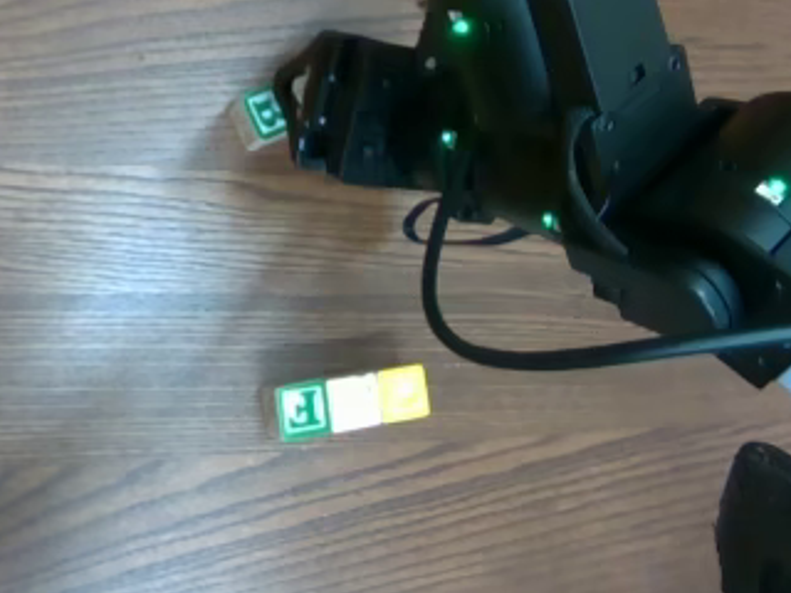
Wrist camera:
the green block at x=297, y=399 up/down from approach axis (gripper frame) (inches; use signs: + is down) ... 8.7
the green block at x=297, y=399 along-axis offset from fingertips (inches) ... 11.0
